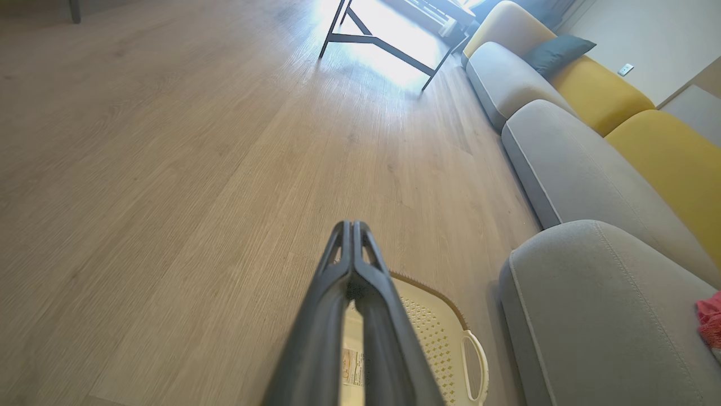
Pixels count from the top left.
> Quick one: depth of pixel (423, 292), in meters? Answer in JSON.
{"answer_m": 0.494}
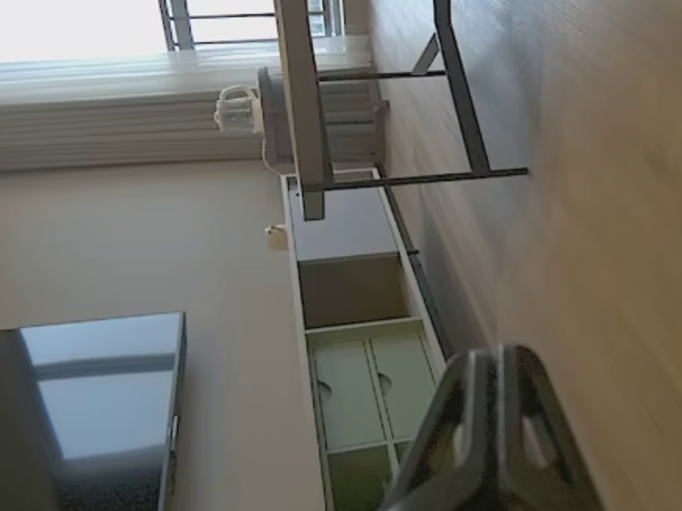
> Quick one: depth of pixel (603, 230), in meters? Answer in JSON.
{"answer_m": 1.167}
